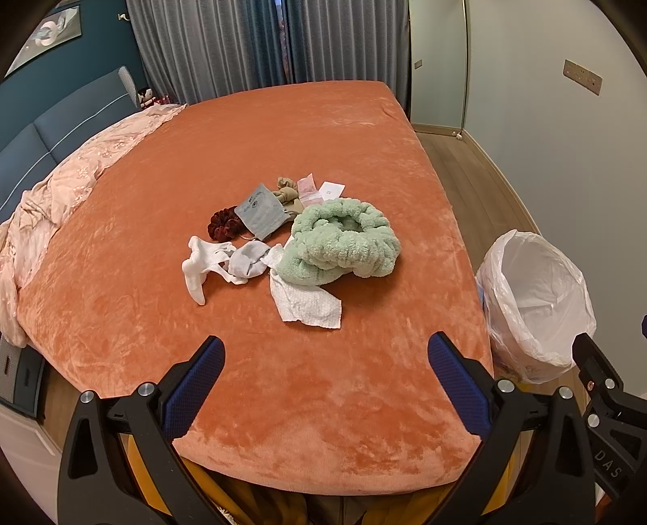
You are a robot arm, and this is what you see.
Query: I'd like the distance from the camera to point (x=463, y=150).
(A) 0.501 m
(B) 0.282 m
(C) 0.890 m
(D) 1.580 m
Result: (D) 1.580 m
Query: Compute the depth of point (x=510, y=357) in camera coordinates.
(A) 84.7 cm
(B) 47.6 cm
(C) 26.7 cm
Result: (C) 26.7 cm
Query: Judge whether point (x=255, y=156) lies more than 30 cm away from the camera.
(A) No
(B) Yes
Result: (B) Yes
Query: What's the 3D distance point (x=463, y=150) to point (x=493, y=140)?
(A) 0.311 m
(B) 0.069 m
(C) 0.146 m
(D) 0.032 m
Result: (A) 0.311 m
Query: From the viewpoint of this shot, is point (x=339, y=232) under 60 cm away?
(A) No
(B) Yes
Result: (B) Yes
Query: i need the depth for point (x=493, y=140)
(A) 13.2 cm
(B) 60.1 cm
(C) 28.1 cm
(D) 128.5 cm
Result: (D) 128.5 cm
